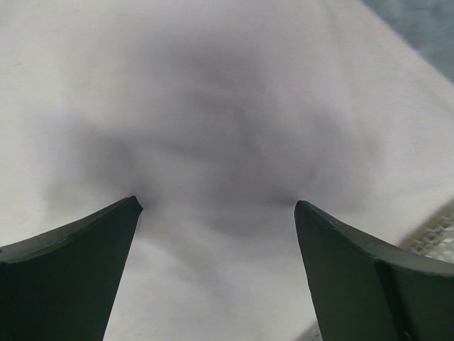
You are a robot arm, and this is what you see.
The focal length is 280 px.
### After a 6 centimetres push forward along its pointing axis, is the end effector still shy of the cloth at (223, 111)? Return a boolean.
False

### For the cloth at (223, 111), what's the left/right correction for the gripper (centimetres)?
Right: 0.4 centimetres.

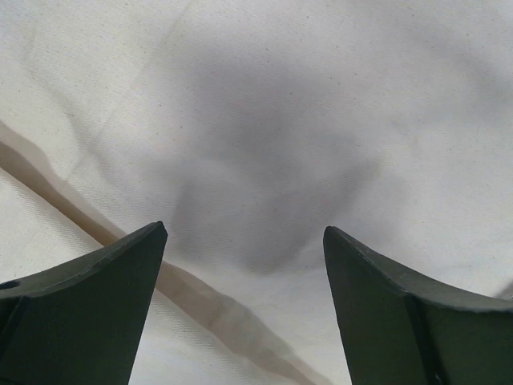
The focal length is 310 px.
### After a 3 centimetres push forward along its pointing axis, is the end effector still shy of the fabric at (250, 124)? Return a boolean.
True

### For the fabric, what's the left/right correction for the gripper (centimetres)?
Right: 0.3 centimetres.

